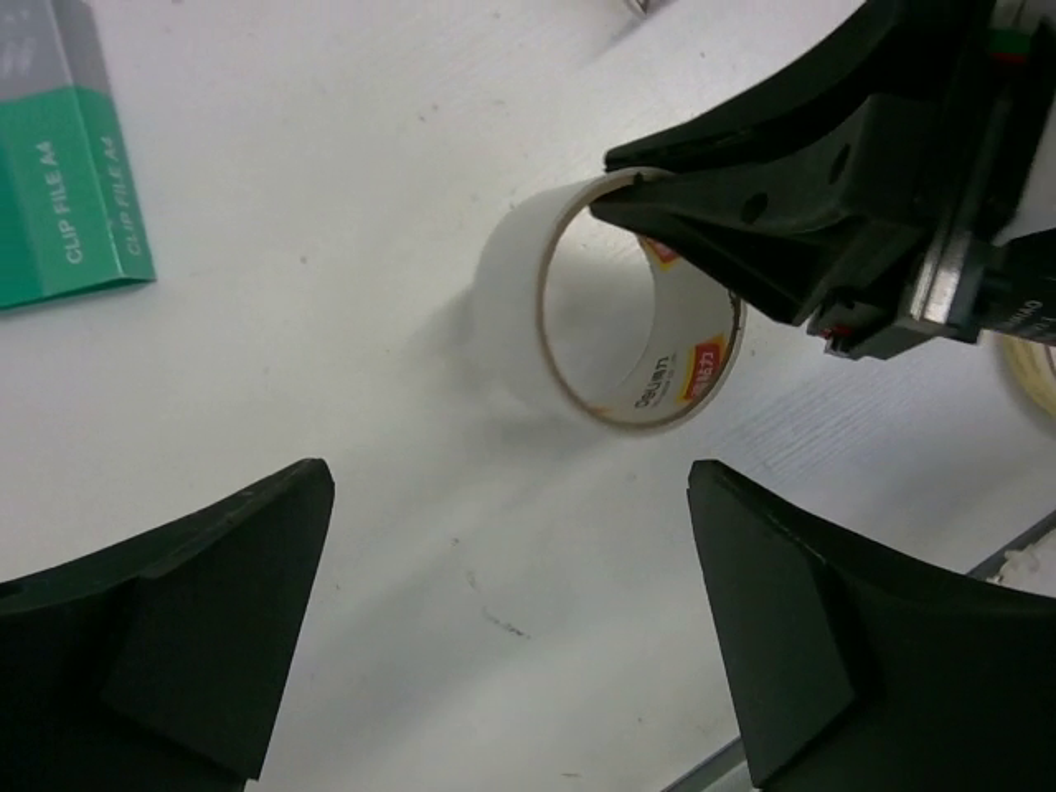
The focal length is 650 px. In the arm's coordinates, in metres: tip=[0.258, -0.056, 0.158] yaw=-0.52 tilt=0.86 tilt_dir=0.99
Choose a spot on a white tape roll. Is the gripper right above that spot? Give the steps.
White tape roll: pixel (687, 358)
Where the gripper would land: (498, 429)
Offset right in the image ≈ 0.068 m
Offset up in the image ≈ 0.030 m
Image right, in the arm's axes = (cos(yaw), sin(yaw)) = (cos(-0.52), sin(-0.52)) = (0.868, -0.497)
Image up, in the arm's axes = (-sin(yaw), cos(yaw)) = (0.497, 0.868)
Move = offset right · image right + offset up · image up = 0.068 · (0.868, -0.497) + 0.030 · (0.497, 0.868) = (0.074, -0.008) m
Goal = tip + move = (0.258, -0.056) + (0.074, -0.008) = (0.332, -0.064) m
Length of the move = √(0.074² + (-0.008)²) = 0.074 m
Lined up (within 0.02 m)? 0.074 ≥ 0.02, so no
